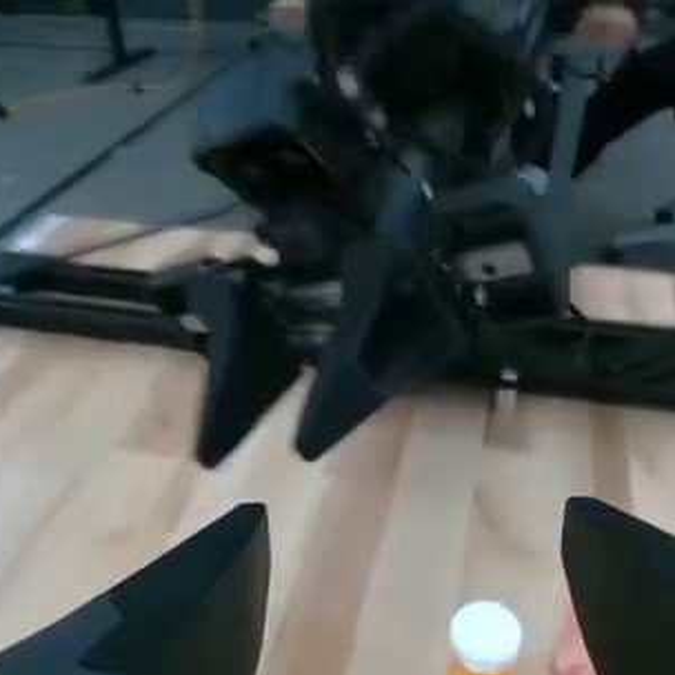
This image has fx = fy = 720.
**Question:** What would you say the width of the white cap seen at 485,629 is? Tell me briefly.
**Answer:** Something like 2.5cm.

